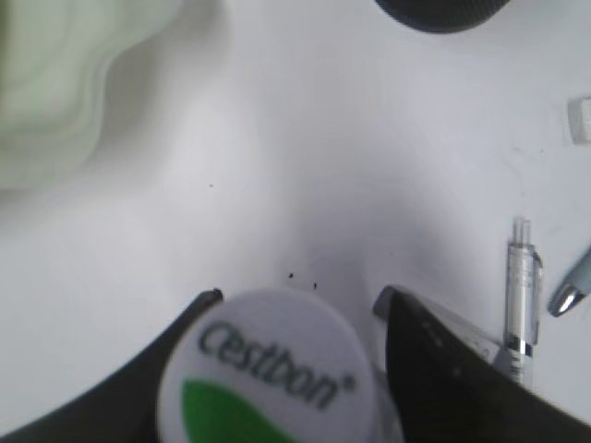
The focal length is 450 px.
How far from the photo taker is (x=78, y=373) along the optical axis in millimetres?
213

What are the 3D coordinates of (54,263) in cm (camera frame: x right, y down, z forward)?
(-11.1, 2.7, 21.1)

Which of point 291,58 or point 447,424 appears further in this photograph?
point 291,58

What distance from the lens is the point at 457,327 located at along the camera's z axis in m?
0.211

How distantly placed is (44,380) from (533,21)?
0.922 feet

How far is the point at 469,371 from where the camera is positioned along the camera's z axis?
0.081 metres

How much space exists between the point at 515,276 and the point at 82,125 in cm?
21.2

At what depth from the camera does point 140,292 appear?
0.697 ft

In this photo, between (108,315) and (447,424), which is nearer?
(447,424)

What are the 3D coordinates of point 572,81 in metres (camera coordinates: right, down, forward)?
(0.129, -0.058, 0.214)

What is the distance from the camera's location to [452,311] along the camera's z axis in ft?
0.711

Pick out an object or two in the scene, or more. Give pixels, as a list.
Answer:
- white cap (268, 368)

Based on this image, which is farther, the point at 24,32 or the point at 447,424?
the point at 24,32

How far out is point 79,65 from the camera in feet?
0.680

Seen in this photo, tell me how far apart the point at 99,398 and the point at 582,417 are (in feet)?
0.772

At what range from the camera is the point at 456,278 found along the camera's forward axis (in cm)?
21.6

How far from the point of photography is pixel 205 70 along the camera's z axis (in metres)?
0.210

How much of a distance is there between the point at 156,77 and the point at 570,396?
0.809ft
